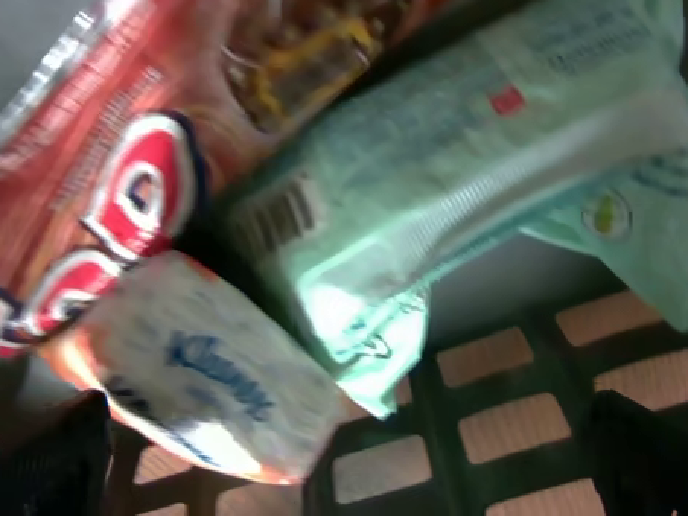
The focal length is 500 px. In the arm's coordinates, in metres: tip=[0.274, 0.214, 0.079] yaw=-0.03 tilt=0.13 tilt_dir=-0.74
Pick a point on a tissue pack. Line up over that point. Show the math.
Tissue pack: at (198, 372)
Going straight down, the gripper lands at: (333, 344)
Offset right in the picture: about -0.028 m
Offset up in the picture: about 0.004 m
Picture right, in the arm's axes = (cos(yaw), sin(yaw)) = (cos(-0.03), sin(-0.03)) = (1.000, -0.030)
Picture up, in the arm's axes = (-sin(yaw), cos(yaw)) = (0.030, 1.000)
Move = offset right * picture right + offset up * picture up = -0.028 * (1.000, -0.030) + 0.004 * (0.030, 1.000) = (-0.028, 0.005) m
Target = tip + move = (0.274, 0.214) + (-0.028, 0.005) = (0.246, 0.219) m
Distance to move = sqrt((-0.028)^2 + 0.005^2) = 0.028 m
Lined up to begin with (within 0.02 m)? 0.028 >= 0.02, so no
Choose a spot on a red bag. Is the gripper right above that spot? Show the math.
Red bag: at (84, 197)
Going straight down, the gripper lands at: (333, 344)
Offset right in the picture: about -0.052 m
Offset up in the picture: about 0.032 m
Picture right, in the arm's axes = (cos(yaw), sin(yaw)) = (cos(-0.03), sin(-0.03)) = (1.000, -0.030)
Picture up, in the arm's axes = (-sin(yaw), cos(yaw)) = (0.030, 1.000)
Move = offset right * picture right + offset up * picture up = -0.052 * (1.000, -0.030) + 0.032 * (0.030, 1.000) = (-0.051, 0.034) m
Target = tip + move = (0.274, 0.214) + (-0.051, 0.034) = (0.223, 0.248) m
Distance to move = sqrt((-0.051)^2 + 0.034^2) = 0.061 m
Lined up (within 0.02 m)? 0.061 >= 0.02, so no
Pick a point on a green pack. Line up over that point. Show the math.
Green pack: at (495, 166)
Going straight down, the gripper lands at: (333, 344)
Offset right in the picture: about 0.031 m
Offset up in the picture: about 0.043 m
Picture right, in the arm's axes = (cos(yaw), sin(yaw)) = (cos(-0.03), sin(-0.03)) = (1.000, -0.030)
Picture up, in the arm's axes = (-sin(yaw), cos(yaw)) = (0.030, 1.000)
Move = offset right * picture right + offset up * picture up = 0.031 * (1.000, -0.030) + 0.043 * (0.030, 1.000) = (0.032, 0.042) m
Target = tip + move = (0.274, 0.214) + (0.032, 0.042) = (0.306, 0.256) m
Distance to move = sqrt(0.032^2 + 0.042^2) = 0.053 m
Lined up to begin with (within 0.02 m)? 0.053 >= 0.02, so no
